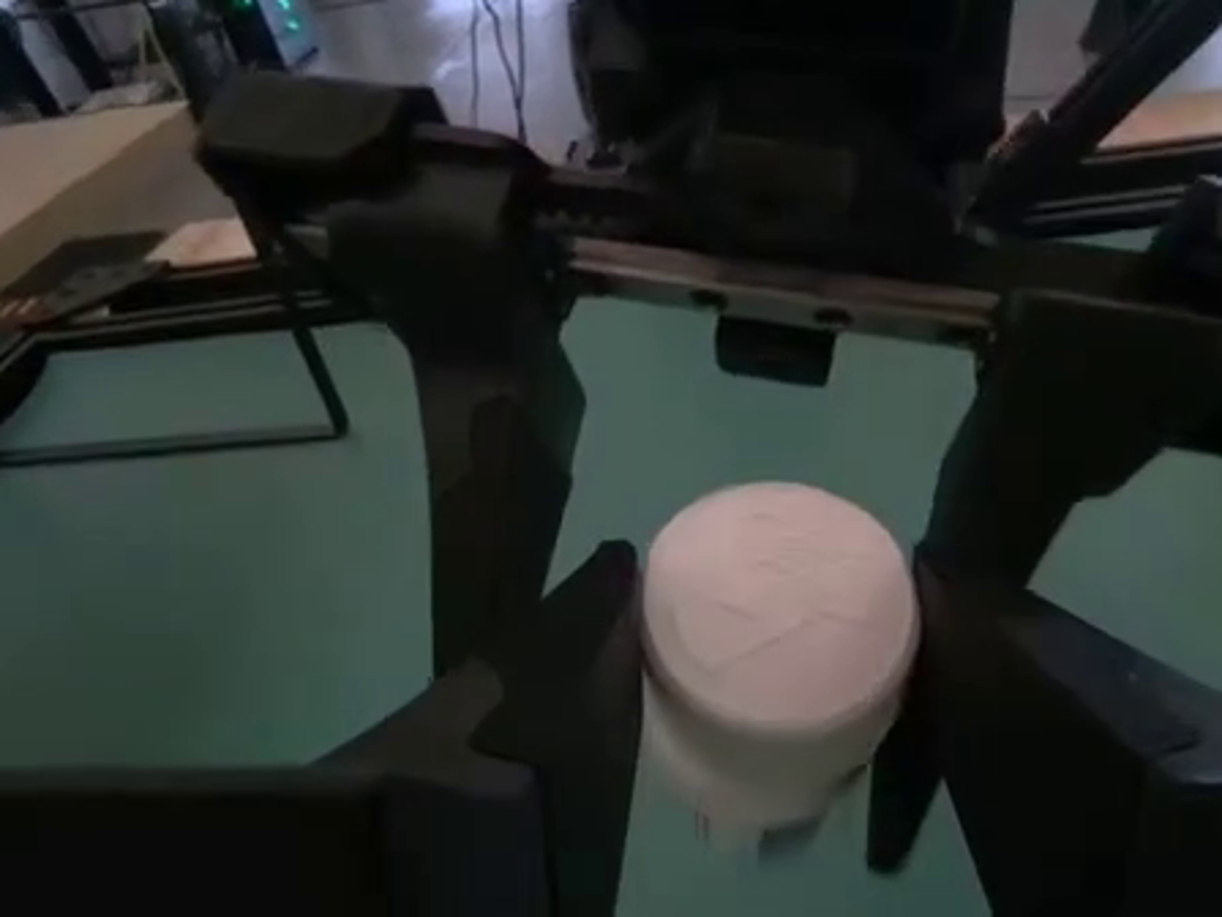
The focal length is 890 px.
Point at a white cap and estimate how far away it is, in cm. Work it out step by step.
Pixel: (781, 593)
Edges: (781, 484), (781, 825)
Size in the image = 825 - 484 = 341 px
Actual size ~ 4.3 cm
Depth = focal length * actual size / size in the image = 890 * 4.3 / 341 = 11.2 cm
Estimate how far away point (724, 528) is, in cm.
11.3
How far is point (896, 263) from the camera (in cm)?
13.3
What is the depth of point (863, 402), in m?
0.346
